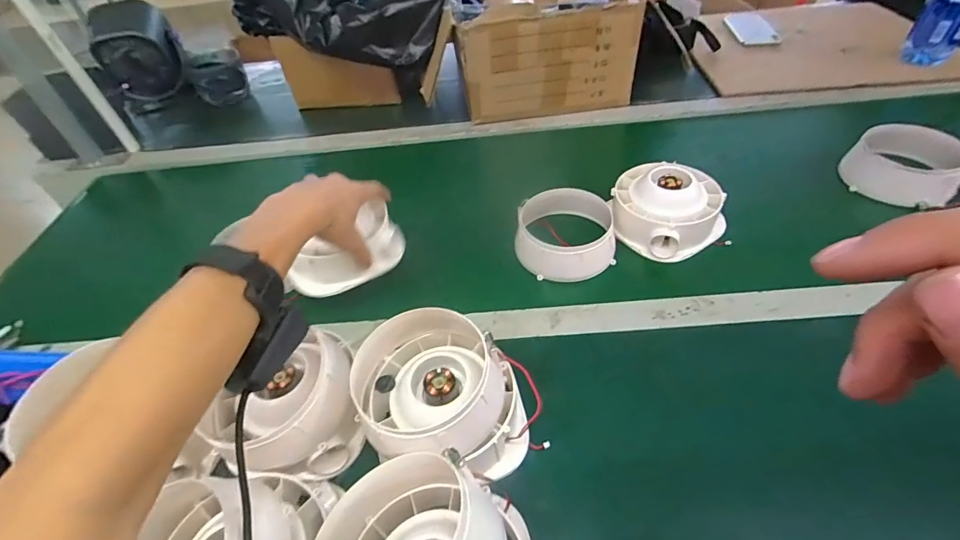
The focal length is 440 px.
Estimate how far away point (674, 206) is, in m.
0.537
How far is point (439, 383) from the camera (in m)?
0.346
